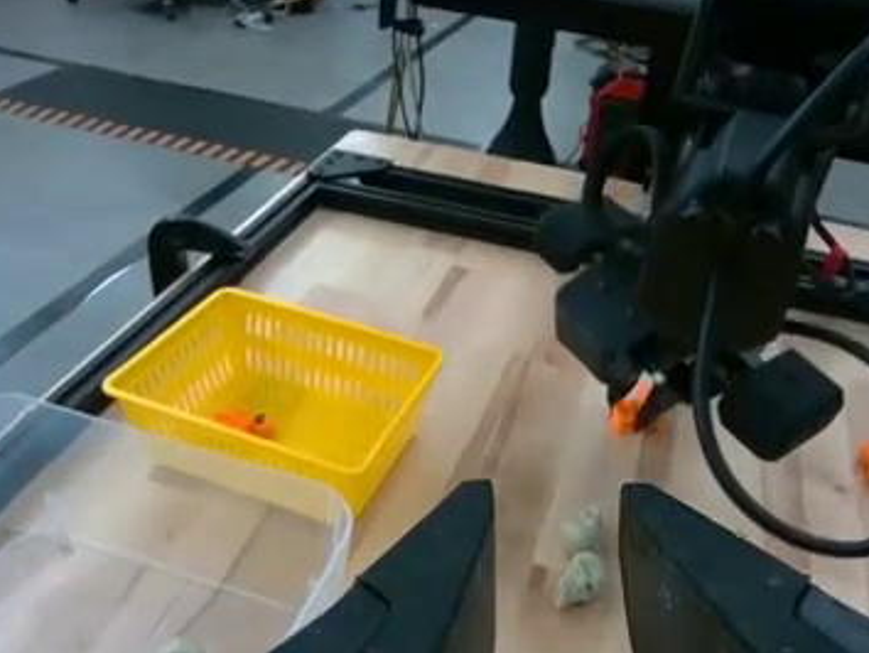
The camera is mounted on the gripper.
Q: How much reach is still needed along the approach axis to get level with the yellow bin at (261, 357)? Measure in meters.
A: The yellow bin at (261, 357): 0.380 meters.
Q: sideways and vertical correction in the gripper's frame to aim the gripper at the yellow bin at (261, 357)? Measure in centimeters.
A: It's 15.5 centimeters left and 10.4 centimeters down in the gripper's frame.
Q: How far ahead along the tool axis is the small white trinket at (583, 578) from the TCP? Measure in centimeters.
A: The small white trinket at (583, 578): 23.7 centimeters.
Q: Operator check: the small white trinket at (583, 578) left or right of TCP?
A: Hmm, right.
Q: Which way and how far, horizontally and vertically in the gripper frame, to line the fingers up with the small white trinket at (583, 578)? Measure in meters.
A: Shift 0.035 meters right and 0.170 meters down.
